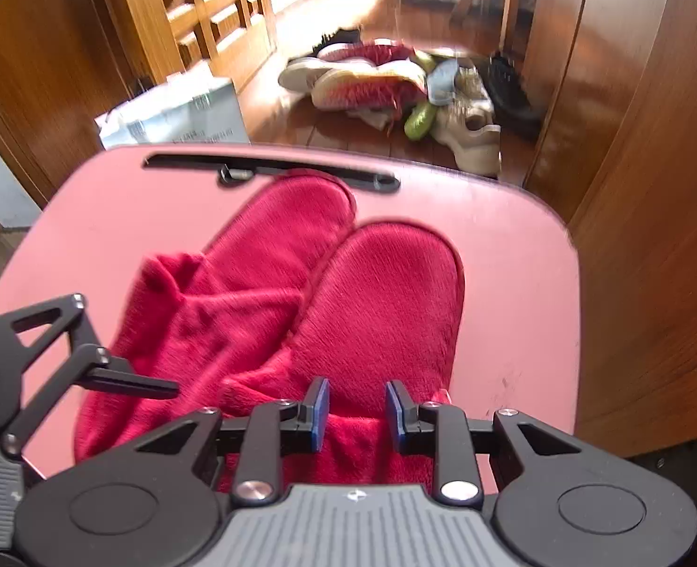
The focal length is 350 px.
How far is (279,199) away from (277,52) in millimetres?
1247

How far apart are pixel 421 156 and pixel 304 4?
5.681 feet

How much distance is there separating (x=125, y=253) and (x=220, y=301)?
16.1 centimetres

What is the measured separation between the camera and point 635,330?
0.182 metres

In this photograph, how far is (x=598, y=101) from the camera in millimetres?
291

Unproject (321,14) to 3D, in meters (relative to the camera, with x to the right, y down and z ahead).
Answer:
(-0.148, -1.410, 1.434)

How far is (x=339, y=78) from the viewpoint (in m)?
0.734

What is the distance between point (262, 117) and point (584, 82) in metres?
0.757

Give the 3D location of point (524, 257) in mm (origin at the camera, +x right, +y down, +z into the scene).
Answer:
(127, -20, 232)

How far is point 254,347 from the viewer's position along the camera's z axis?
6.69 inches

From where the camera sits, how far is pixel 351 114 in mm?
790

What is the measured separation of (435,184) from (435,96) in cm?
53.6

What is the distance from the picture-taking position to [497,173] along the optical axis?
0.631 meters

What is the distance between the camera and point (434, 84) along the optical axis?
71.1cm

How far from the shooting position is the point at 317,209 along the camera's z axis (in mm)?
222

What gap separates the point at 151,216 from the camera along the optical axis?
287 mm

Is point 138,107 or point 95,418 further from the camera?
point 138,107

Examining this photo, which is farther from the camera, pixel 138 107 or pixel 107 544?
pixel 138 107

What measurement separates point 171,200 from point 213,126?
0.777 ft

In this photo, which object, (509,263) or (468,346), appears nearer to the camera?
(468,346)

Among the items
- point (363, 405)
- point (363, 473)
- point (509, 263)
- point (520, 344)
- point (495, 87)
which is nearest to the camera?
point (363, 473)

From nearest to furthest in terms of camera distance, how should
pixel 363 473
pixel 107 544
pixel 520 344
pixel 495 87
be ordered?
pixel 107 544 → pixel 363 473 → pixel 520 344 → pixel 495 87

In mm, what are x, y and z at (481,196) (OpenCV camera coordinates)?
(108, -72, 266)
